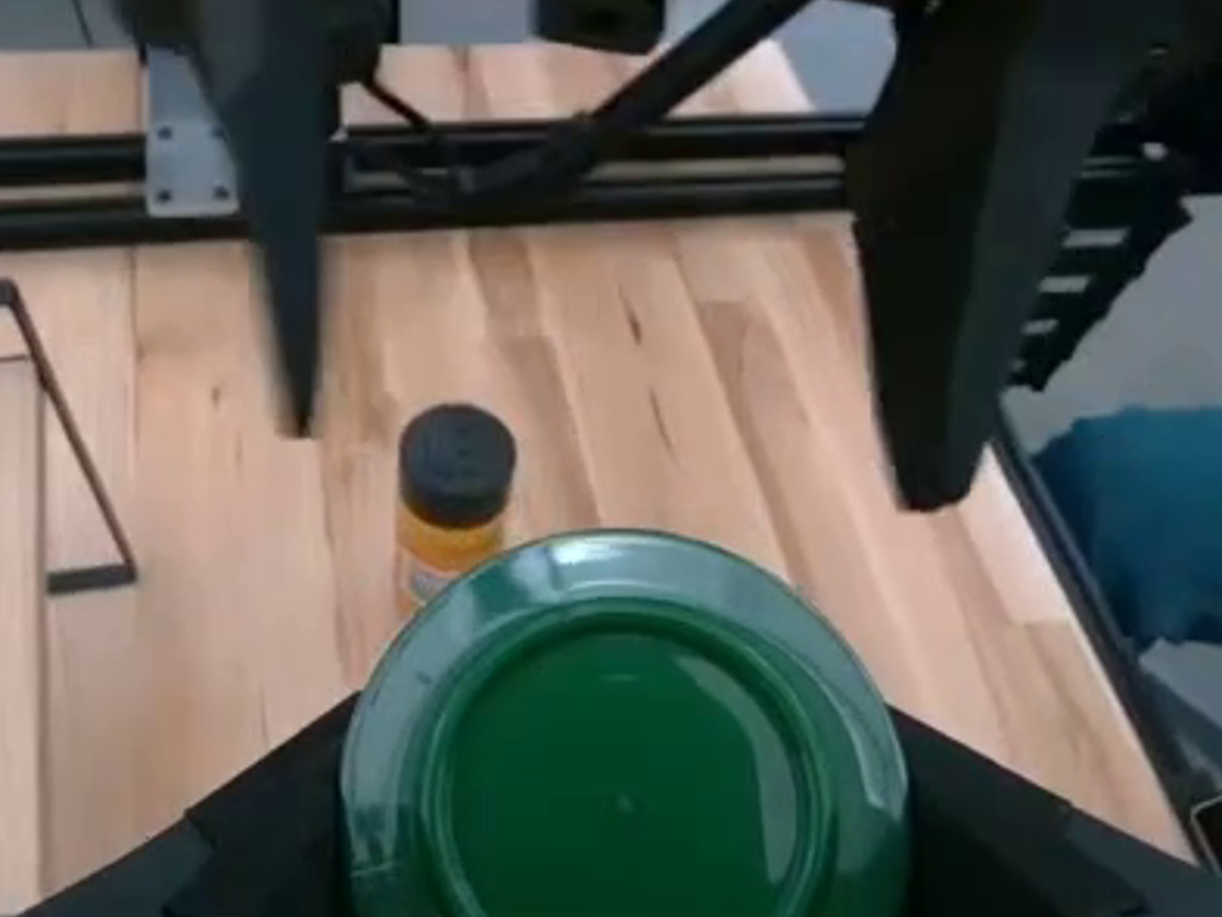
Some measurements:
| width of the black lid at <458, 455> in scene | 4 cm |
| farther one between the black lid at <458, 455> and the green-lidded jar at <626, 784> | the black lid |
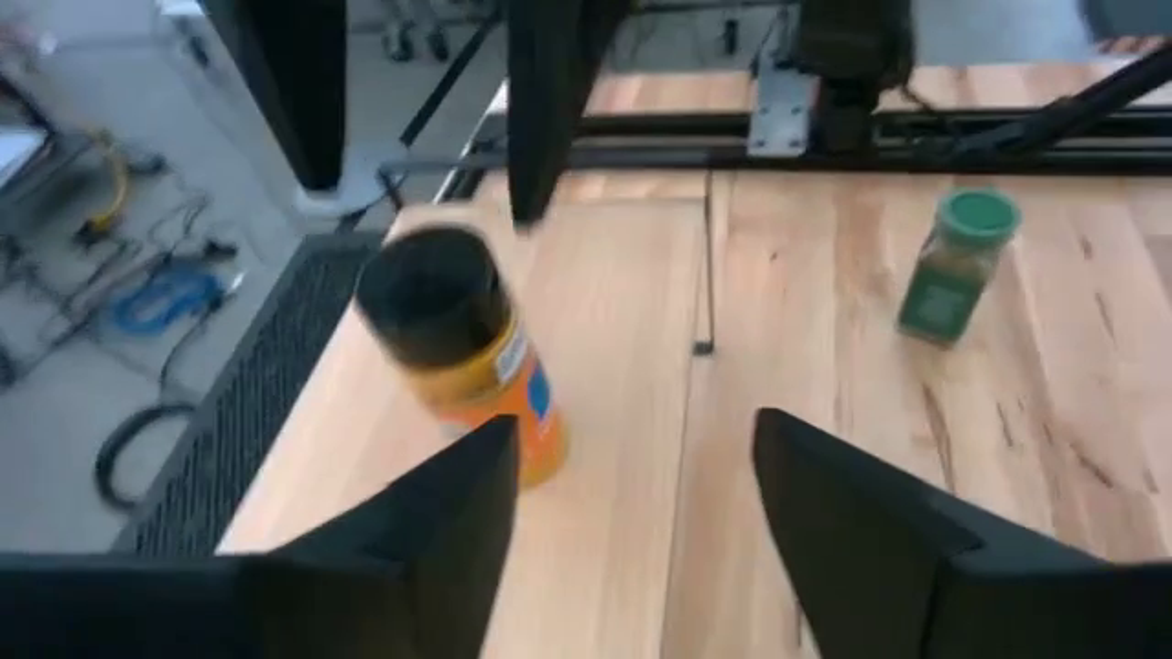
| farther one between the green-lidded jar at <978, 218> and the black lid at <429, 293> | the green-lidded jar |
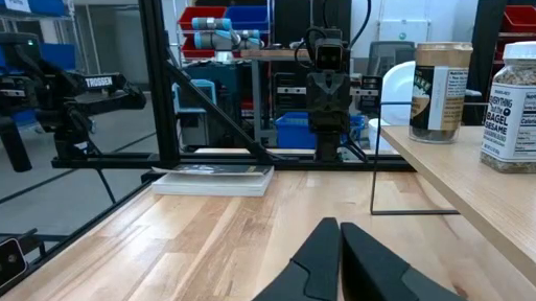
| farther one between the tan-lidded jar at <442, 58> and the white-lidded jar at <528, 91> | the tan-lidded jar |
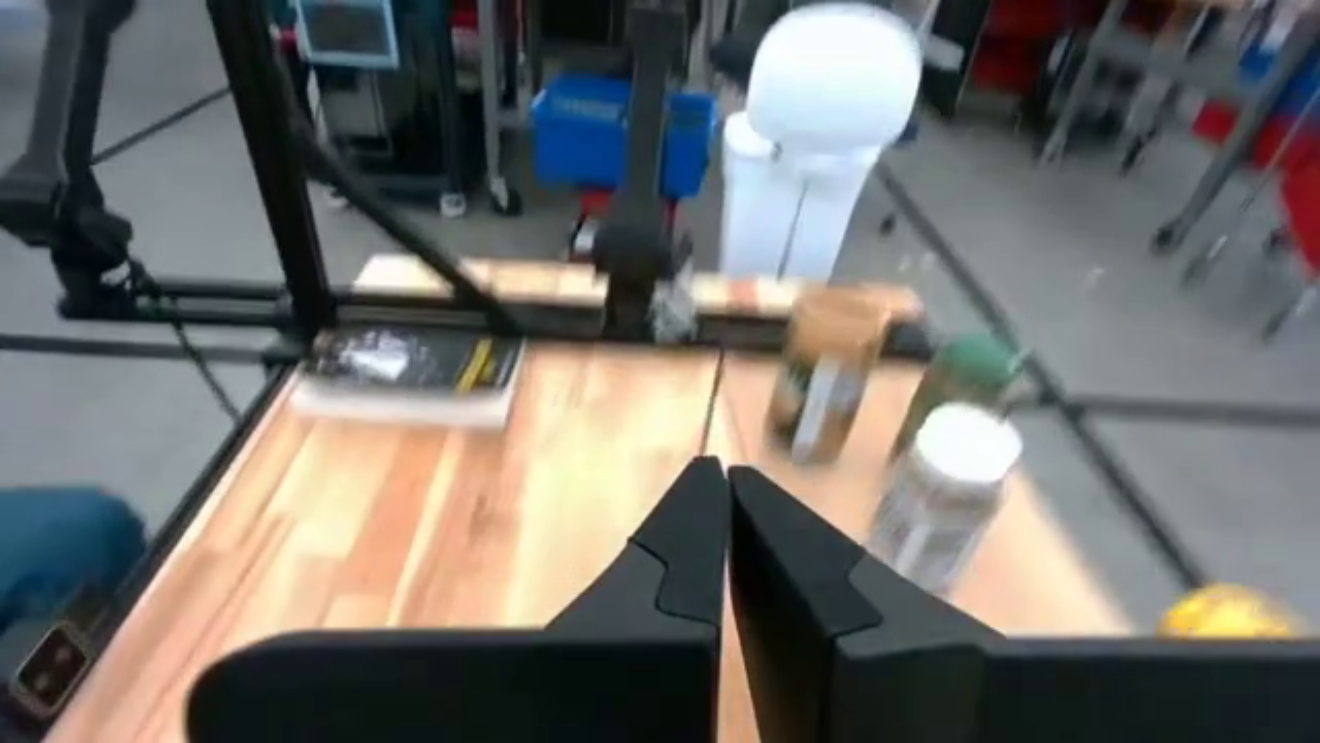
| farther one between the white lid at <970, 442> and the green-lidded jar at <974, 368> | the green-lidded jar |
